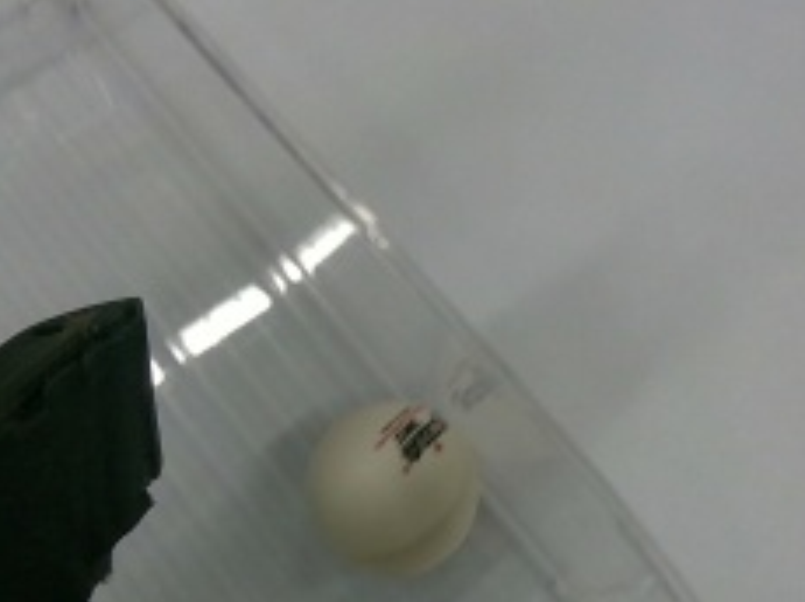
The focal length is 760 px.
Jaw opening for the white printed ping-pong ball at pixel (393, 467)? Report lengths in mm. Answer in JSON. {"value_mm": 37}
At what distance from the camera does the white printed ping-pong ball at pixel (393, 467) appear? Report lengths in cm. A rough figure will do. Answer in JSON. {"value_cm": 16}
